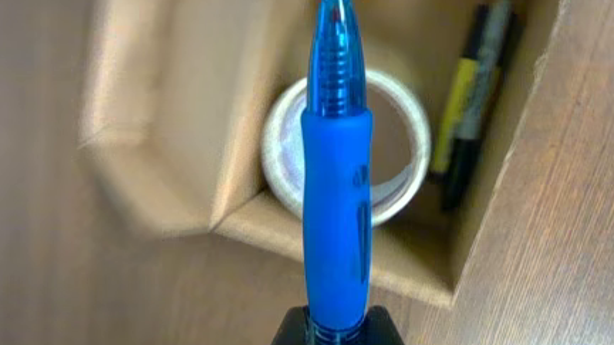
the surface at (319, 254) vs the surface at (171, 261) nearer	the surface at (319, 254)
depth at the surface at (493, 283)	32.4cm
farther object (the surface at (408, 19) | the surface at (50, 189))	the surface at (50, 189)
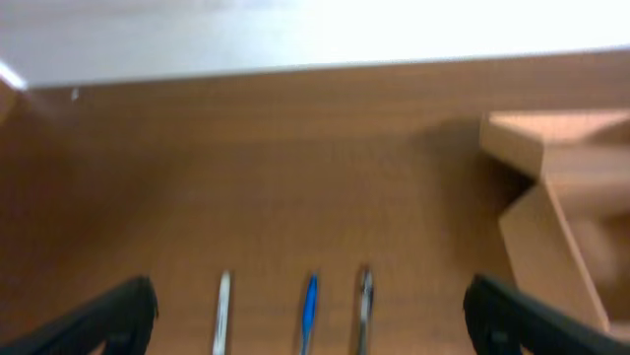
the surface at (463, 135) vs the surface at (578, 213) nearer	the surface at (578, 213)
depth at the surface at (605, 204)	35.7cm
farther object (the surface at (450, 295) | the surface at (332, 201))	the surface at (332, 201)
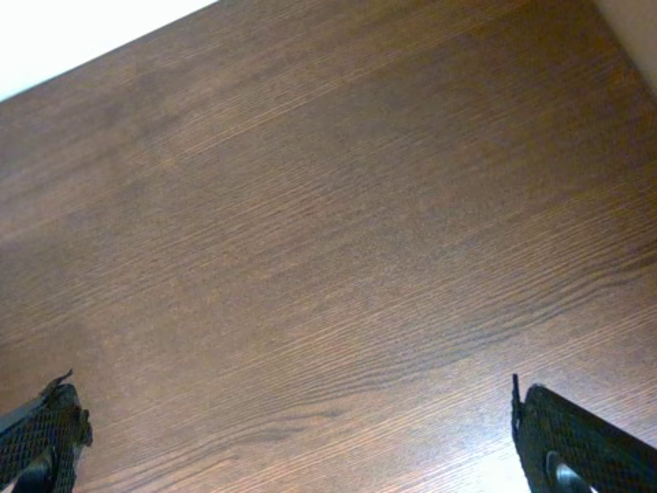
depth at the surface at (441, 373)	38.5cm
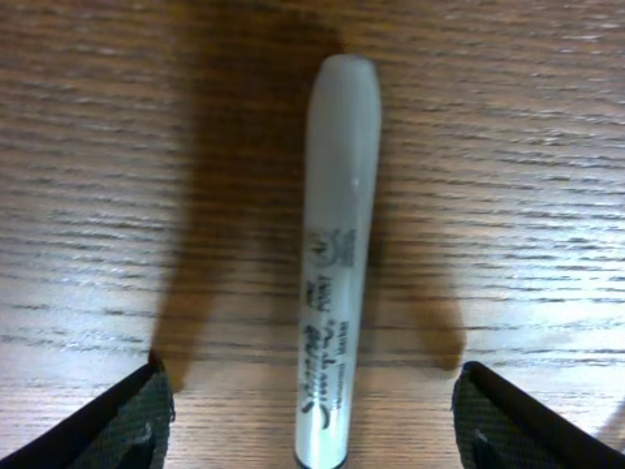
depth at the surface at (512, 426)	6.8cm
